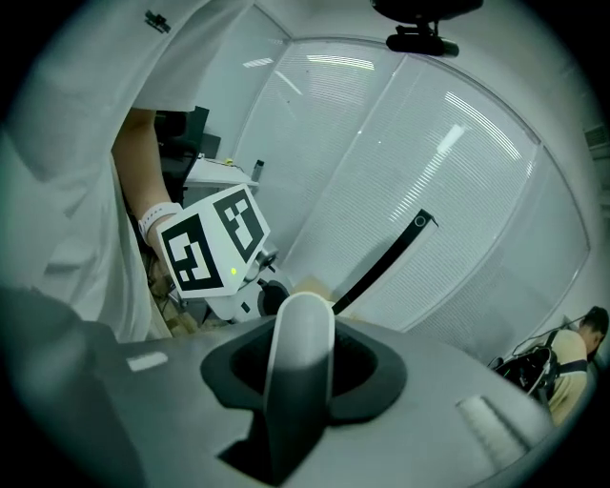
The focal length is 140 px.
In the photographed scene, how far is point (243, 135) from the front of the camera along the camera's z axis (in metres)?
1.310

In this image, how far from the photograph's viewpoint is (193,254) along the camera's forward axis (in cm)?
8.9

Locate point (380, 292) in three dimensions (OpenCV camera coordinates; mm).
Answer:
(576, 344, 978)

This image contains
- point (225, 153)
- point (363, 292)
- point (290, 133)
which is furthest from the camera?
point (225, 153)

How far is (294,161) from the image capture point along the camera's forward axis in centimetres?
110.3

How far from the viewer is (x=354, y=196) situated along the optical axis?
944 millimetres

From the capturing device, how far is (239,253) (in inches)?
4.42

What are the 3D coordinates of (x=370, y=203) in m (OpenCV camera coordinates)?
(0.448, -0.289, 0.902)

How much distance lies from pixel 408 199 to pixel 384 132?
474 mm

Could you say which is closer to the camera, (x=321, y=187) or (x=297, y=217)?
(x=321, y=187)

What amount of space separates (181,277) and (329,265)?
1.110 metres

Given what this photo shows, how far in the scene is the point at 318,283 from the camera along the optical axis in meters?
1.181

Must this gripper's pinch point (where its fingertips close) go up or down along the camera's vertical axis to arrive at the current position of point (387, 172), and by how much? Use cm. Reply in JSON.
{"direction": "up", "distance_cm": 52.8}

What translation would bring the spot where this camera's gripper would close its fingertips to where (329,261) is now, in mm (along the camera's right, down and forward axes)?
(212, 72, 1039)

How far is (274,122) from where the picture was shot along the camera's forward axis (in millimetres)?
1102

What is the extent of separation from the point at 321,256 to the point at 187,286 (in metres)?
1.104

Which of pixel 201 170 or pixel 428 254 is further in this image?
pixel 201 170

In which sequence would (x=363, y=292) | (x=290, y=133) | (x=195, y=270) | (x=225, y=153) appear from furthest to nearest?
(x=225, y=153) → (x=290, y=133) → (x=363, y=292) → (x=195, y=270)

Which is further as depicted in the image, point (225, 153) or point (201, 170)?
point (225, 153)

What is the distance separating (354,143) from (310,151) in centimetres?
34.4

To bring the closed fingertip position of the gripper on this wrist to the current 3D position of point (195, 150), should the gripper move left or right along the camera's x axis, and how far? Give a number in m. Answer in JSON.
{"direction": "left", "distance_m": 0.604}

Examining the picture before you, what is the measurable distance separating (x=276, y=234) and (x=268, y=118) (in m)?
1.173

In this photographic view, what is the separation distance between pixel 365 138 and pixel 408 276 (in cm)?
99.7

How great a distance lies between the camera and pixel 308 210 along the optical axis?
1141 mm

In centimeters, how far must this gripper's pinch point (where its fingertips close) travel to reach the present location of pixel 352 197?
99.4

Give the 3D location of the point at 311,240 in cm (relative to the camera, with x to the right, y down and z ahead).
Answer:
(6.1, -4.5, 118.6)

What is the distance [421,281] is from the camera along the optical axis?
0.821m
